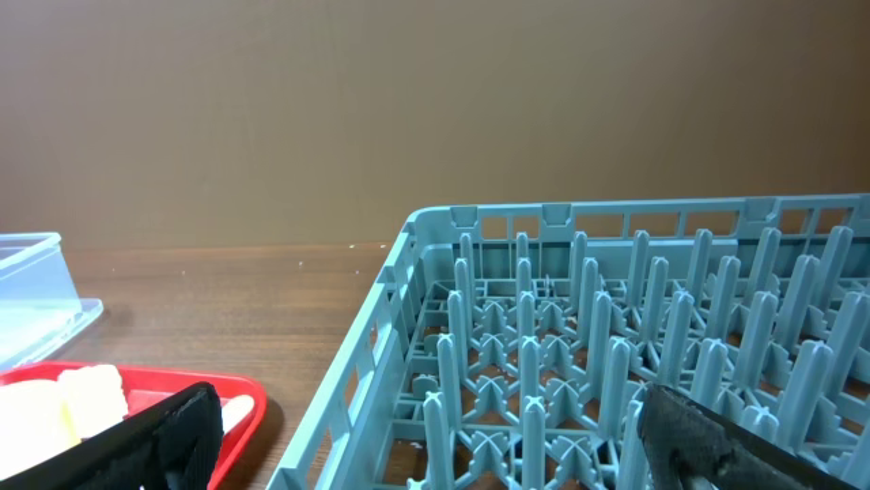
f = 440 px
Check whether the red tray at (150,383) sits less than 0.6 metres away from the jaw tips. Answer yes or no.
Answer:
yes
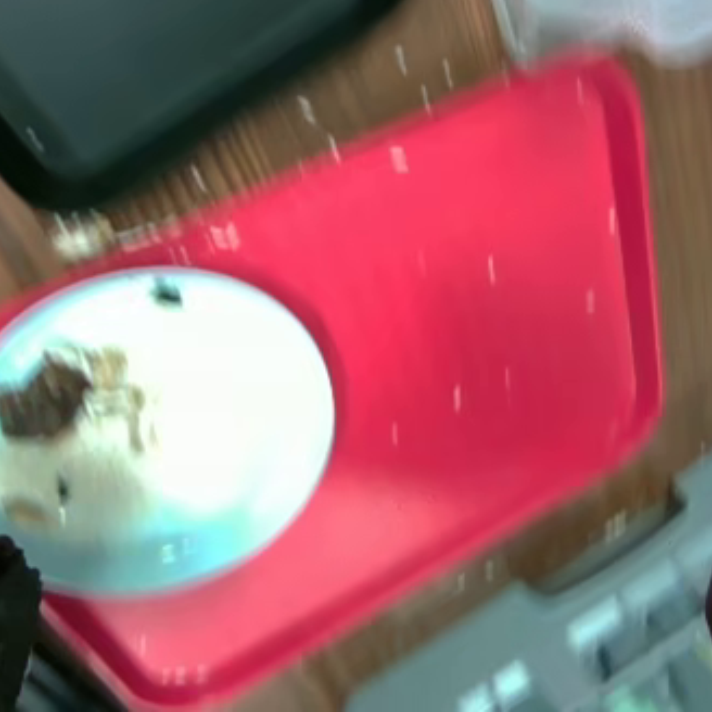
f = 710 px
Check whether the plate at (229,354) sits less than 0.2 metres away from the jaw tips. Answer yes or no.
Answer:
no
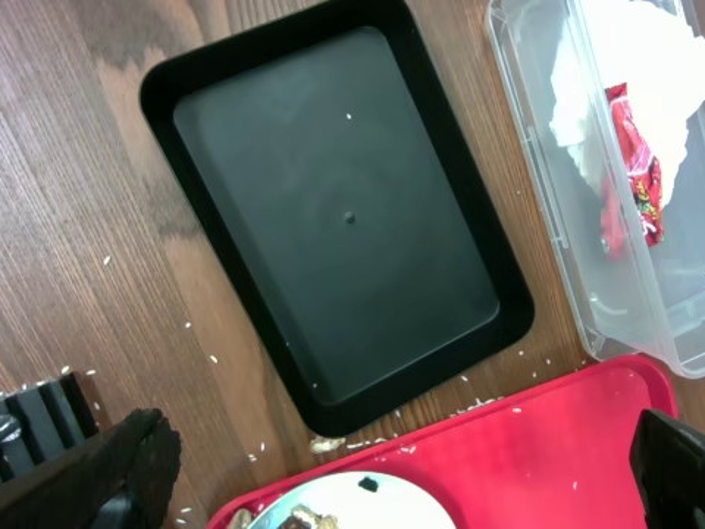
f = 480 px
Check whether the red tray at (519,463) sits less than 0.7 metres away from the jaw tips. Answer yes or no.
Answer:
yes
